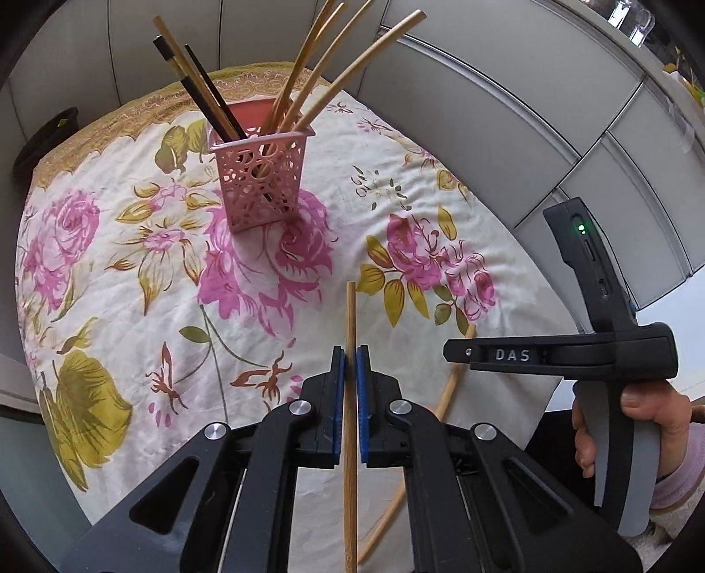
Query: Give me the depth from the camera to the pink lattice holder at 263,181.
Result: That's 20.2 centimeters.
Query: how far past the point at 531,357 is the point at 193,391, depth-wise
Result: Approximately 5.1 centimeters.
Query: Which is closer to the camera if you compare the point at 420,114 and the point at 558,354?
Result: The point at 558,354 sits closer.
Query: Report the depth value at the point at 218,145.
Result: It's 14.9 centimeters away.
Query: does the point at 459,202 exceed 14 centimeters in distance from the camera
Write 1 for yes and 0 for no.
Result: 1
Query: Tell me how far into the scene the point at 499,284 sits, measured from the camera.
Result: It's roughly 28.2 centimeters from the lens.
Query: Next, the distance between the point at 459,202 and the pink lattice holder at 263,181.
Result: Looks like 24.9 centimeters.
